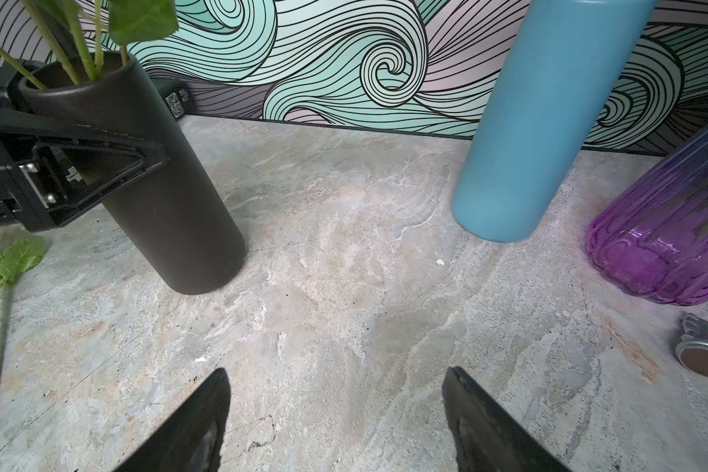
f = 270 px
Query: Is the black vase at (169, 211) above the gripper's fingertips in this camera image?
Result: Yes.
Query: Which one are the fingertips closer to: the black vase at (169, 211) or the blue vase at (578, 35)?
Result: The black vase.
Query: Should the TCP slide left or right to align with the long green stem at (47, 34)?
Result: Left.
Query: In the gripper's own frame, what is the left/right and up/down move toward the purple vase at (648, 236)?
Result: Right 29.0 cm, down 2.8 cm.
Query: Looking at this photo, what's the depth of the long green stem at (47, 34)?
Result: About 15.2 cm.
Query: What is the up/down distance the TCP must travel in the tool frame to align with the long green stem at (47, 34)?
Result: Up 11.2 cm.
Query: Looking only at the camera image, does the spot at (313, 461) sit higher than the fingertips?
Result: No.
